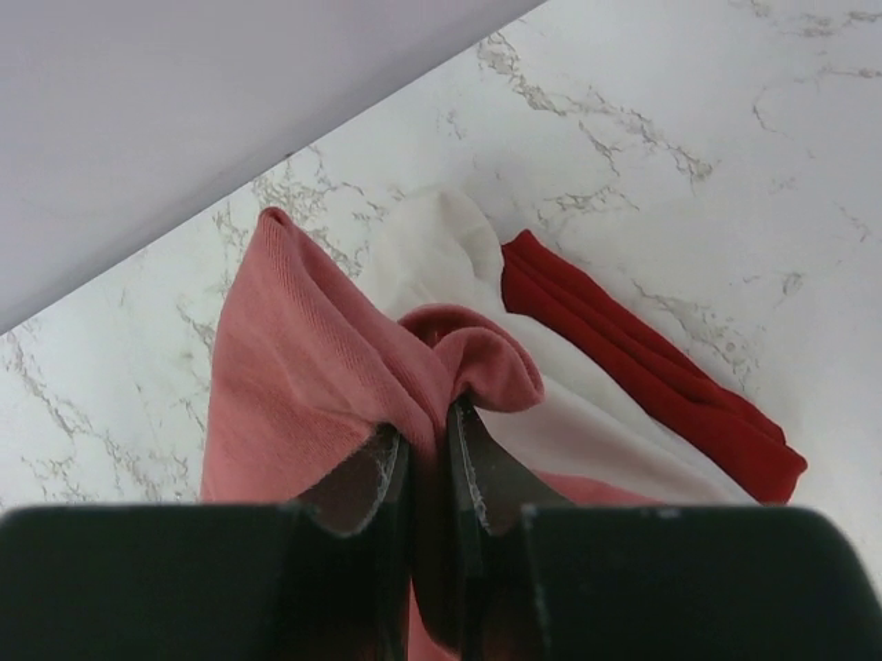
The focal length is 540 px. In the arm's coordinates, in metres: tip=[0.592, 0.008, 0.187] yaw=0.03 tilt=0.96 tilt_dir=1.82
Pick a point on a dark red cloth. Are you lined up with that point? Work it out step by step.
Dark red cloth: at (546, 289)
Spot straight below the gripper: (520, 385)
Error right in the image ≈ 0.017 m
Error up in the image ≈ 0.053 m
Image right, in the arm's axes = (cos(yaw), sin(yaw)) = (cos(0.03), sin(0.03)) = (1.000, 0.030)
Image up, in the arm's axes = (-sin(yaw), cos(yaw)) = (-0.030, 1.000)
Move = error right × image right + error up × image up = 0.017 × (1.000, 0.030) + 0.053 × (-0.030, 1.000) = (0.015, 0.054) m
New position = tip + move = (0.592, 0.008) + (0.015, 0.054) = (0.607, 0.062) m
Length of the move = √(0.015² + 0.054²) = 0.056 m
Lined up (within 0.02 m)? 0.056 ≥ 0.02, so no
